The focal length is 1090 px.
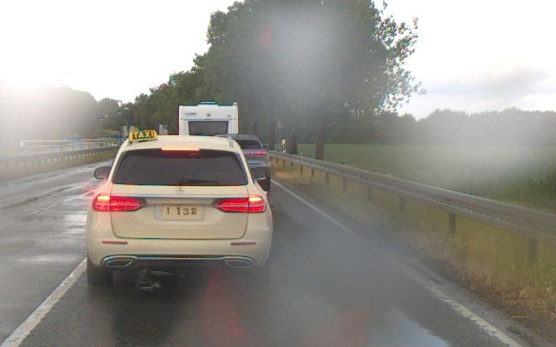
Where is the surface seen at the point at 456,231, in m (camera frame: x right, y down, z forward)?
(2.58, 0.80, 15.88)

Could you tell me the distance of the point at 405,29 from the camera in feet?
201

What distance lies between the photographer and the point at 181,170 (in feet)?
32.5

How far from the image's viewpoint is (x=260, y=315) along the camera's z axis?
9749 mm

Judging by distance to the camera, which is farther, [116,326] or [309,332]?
[116,326]

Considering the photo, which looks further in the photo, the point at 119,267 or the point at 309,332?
the point at 119,267

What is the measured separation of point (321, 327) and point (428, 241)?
639 cm

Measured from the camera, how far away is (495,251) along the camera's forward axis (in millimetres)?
12765

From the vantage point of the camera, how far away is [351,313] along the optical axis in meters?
9.72

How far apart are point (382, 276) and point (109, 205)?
343 cm

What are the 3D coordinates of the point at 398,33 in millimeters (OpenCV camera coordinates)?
(6767, -7556, 61116)

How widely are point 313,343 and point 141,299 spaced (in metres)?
2.38

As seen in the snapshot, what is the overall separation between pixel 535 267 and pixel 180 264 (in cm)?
382

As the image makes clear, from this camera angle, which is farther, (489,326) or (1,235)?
(1,235)

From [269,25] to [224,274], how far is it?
2086 inches

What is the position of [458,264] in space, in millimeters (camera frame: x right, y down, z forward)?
(2057, 985, 12567)

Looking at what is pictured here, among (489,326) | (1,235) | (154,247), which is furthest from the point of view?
(1,235)

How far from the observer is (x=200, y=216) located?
992cm

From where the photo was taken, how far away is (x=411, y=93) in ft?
207

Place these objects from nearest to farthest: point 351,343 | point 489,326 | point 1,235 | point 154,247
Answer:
point 351,343 → point 489,326 → point 154,247 → point 1,235

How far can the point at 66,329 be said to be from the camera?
830cm

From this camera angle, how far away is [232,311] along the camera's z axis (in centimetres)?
982

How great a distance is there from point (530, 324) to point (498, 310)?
1.92 ft
